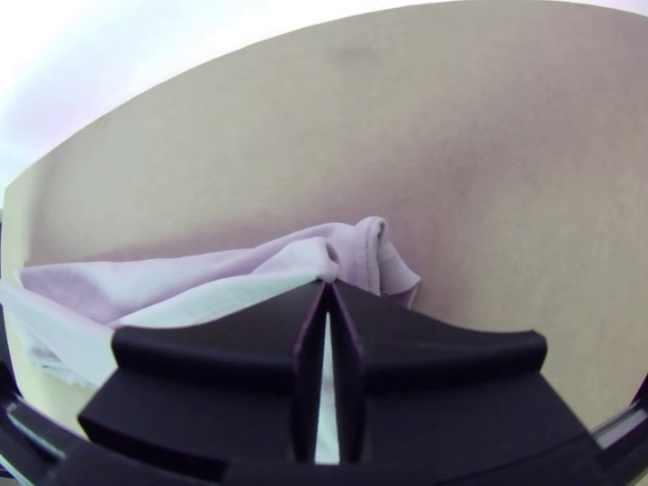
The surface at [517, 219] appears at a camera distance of 149 millimeters.
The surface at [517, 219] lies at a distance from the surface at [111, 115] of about 400 millimeters.
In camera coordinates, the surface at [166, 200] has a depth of 229 millimeters.
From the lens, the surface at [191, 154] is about 223 millimeters away.
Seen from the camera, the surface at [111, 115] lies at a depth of 273 millimeters.
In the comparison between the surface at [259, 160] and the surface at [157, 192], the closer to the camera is the surface at [259, 160].
